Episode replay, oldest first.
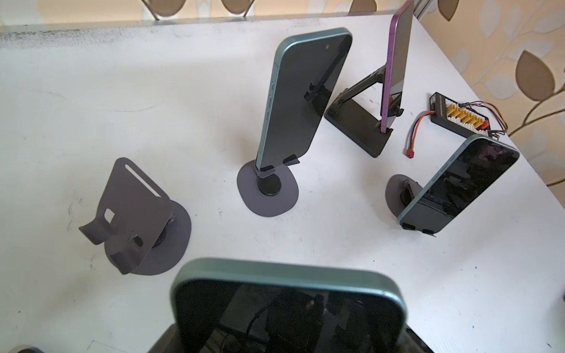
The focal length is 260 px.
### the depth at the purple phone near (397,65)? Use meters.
About 0.340 m.

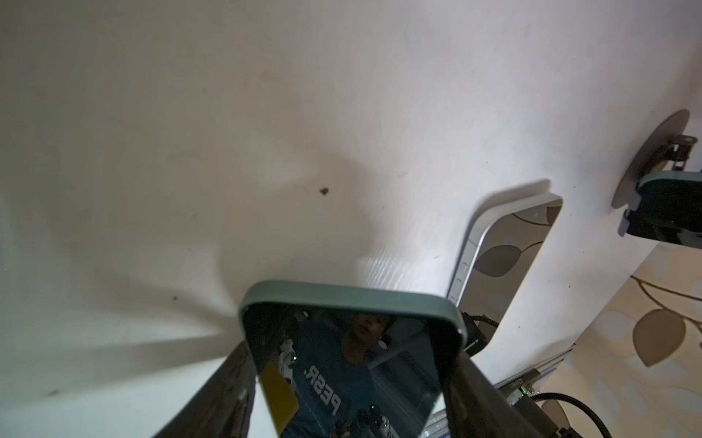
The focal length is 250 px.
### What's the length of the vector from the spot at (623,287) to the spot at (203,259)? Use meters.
About 0.793 m.

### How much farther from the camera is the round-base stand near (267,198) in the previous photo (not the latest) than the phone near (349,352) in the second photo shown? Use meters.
0.259 m.

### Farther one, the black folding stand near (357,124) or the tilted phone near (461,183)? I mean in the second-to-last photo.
The black folding stand.

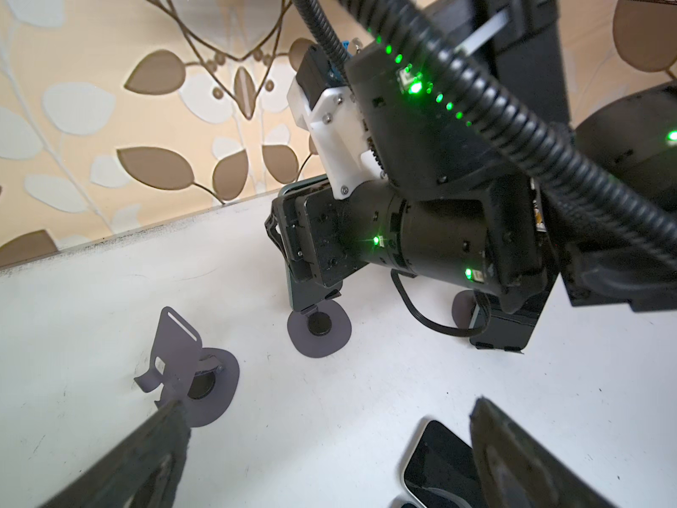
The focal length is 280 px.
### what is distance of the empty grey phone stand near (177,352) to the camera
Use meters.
About 0.258 m.

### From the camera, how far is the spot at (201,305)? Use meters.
About 0.396 m.

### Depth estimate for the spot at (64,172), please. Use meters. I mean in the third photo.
About 0.413 m.

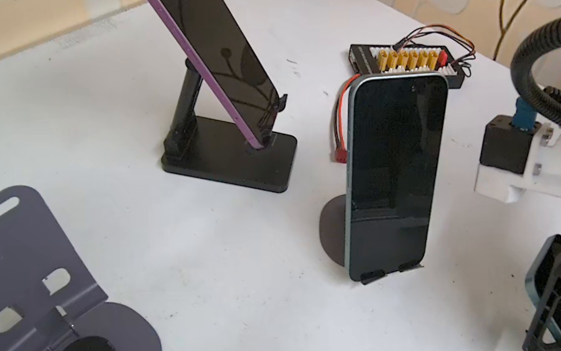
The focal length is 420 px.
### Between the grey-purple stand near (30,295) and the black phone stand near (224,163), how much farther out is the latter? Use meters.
About 0.164 m.

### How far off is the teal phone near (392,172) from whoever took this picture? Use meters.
About 0.287 m.

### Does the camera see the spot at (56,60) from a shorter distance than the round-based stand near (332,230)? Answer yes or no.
No.

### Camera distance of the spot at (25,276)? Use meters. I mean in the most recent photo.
About 0.244 m.

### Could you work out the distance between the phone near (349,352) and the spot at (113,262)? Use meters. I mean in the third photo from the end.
About 0.073 m.

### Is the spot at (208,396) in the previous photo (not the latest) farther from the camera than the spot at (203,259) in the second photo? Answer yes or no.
Yes.

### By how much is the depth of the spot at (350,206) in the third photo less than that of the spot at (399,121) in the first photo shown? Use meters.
0.301 m.

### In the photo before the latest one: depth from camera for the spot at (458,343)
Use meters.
About 0.378 m.

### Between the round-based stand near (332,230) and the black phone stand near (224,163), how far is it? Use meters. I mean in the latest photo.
About 0.119 m.

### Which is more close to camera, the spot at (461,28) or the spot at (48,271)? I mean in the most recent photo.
The spot at (48,271).

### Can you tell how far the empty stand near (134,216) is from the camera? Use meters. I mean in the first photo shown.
About 0.212 m.

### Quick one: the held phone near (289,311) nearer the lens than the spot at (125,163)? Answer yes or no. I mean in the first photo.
Yes.

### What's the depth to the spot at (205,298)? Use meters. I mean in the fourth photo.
About 0.327 m.

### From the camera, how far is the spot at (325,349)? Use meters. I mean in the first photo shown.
About 0.078 m.

